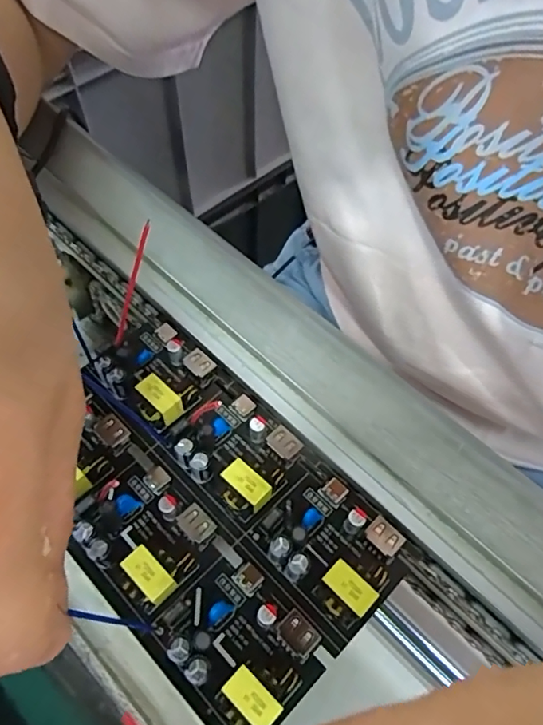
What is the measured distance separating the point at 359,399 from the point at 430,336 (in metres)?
0.10

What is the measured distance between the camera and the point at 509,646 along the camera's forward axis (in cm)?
17.5

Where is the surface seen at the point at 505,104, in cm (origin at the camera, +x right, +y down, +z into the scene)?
(8.8, -9.6, 20.1)

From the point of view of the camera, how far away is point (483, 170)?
0.21m

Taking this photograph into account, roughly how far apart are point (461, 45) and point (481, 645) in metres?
0.23

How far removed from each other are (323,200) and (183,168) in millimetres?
486

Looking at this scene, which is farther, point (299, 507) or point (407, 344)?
point (407, 344)

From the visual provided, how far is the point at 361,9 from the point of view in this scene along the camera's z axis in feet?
0.71

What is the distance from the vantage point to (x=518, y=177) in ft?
0.69

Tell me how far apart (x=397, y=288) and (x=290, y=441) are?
0.12 metres

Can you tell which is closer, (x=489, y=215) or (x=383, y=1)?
(x=383, y=1)

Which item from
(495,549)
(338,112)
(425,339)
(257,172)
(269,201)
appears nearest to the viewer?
(495,549)

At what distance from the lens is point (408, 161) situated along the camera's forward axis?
0.23 meters

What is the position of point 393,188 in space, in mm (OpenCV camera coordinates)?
(59, -84, 256)

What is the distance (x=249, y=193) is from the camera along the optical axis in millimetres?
842

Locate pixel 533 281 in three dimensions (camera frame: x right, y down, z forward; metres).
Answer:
(0.109, -0.033, 0.217)

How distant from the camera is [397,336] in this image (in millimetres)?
307

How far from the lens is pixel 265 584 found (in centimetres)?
17.9

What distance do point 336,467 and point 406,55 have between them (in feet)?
0.52

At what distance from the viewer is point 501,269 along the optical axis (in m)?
0.23

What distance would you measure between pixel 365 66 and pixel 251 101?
57.4cm

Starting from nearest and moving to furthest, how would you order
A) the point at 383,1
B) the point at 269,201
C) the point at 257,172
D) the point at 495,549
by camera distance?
the point at 495,549
the point at 383,1
the point at 257,172
the point at 269,201

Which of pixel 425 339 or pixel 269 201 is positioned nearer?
pixel 425 339
